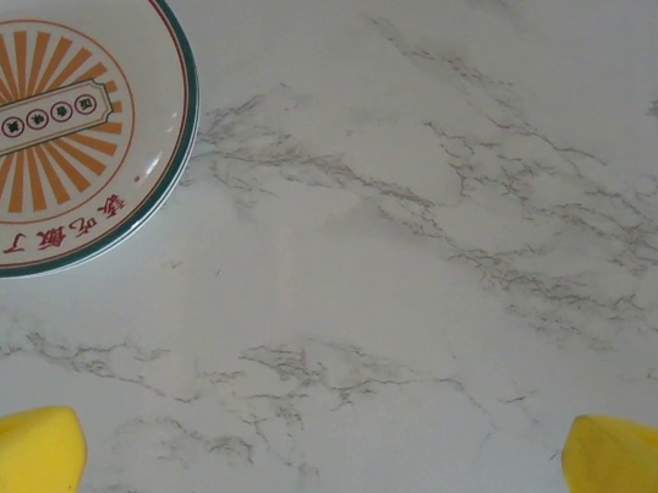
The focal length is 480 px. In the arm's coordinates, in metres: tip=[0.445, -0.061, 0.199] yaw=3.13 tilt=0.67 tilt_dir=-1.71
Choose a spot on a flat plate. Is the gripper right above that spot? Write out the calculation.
Flat plate: at (40, 131)
Where the gripper would land: (293, 385)
Error right in the picture ~ -0.151 m
Error up in the picture ~ 0.145 m
Picture right, in the arm's axes = (cos(yaw), sin(yaw)) = (cos(3.13), sin(3.13)) = (-1.000, 0.012)
Picture up, in the arm's axes = (-sin(yaw), cos(yaw)) = (-0.012, -1.000)
Move = error right * picture right + error up * picture up = -0.151 * (-1.000, 0.012) + 0.145 * (-0.012, -1.000) = (0.149, -0.147) m
Goal = tip + move = (0.445, -0.061) + (0.149, -0.147) = (0.594, -0.208) m
Length of the move = sqrt(0.149**2 + (-0.147)**2) = 0.209 m
Lined up (within 0.02 m)? 0.209 >= 0.02, so no
